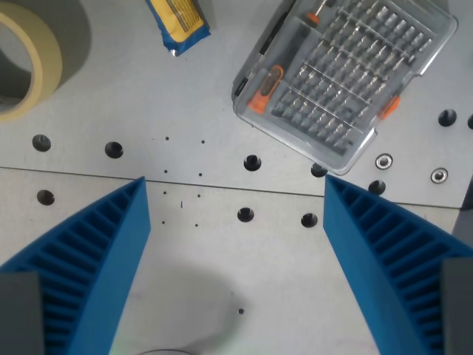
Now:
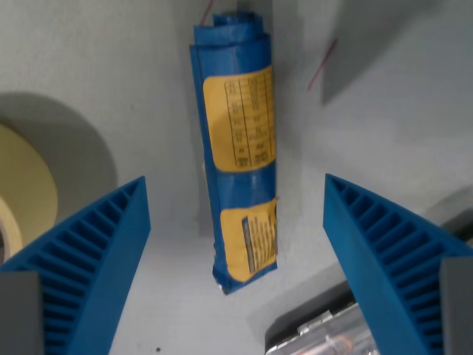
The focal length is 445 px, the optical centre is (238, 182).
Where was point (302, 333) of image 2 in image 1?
[250, 77]
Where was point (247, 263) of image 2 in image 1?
[180, 25]
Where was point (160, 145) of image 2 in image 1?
out of view
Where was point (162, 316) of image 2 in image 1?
[158, 109]
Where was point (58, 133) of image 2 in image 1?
out of view
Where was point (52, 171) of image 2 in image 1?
[46, 22]
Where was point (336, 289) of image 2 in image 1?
[262, 39]
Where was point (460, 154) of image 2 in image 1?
out of view
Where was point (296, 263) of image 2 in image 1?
[226, 29]
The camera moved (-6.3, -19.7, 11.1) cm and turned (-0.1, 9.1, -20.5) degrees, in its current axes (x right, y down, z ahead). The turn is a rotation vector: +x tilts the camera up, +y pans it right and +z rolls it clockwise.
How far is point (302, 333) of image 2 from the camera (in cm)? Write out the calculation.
Same point in image 1: (250, 77)
Lens distortion: small
Corrected for the turn = (250, 77) rotated by (0.1, -9.1, 20.5) degrees = (217, 74)
Shift in y = 74 - 333 = -259 px
Pixels from centre = 74 - 182 = -108 px
Depth = (focal length × move down - pixels from centre × move ahead) / shift = (445 × (-19.7) - (-108) × 11.1) / (-259) = (-8766.5 - (-1198.8)) / (-259) = -7567.7 / (-259) = 29.2 cm
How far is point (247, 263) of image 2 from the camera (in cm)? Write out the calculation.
Same point in image 1: (180, 25)
Lens distortion: small
Corrected for the turn = (180, 25) rotated by (0.1, -9.1, 20.5) degrees = (169, -3)
Shift in y = -3 - 263 = -266 px
Pixels from centre = -3 - 182 = -185 px
Depth = (focal length × move down - pixels from centre × move ahead) / shift = (445 × (-19.7) - (-185) × 11.1) / (-266) = (-8766.5 - (-2053.5)) / (-266) = -6713 / (-266) = 25.2 cm
